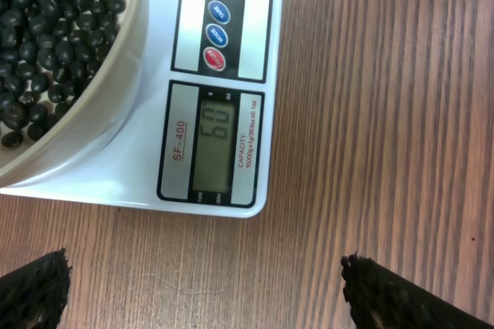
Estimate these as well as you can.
Compute the distance between the fingertips and the display.
A) 0.218 m
B) 0.050 m
C) 0.134 m
D) 0.082 m
D)
How far from the tips of my gripper is the scale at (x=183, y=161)?
A) 0.057 m
B) 0.080 m
B)
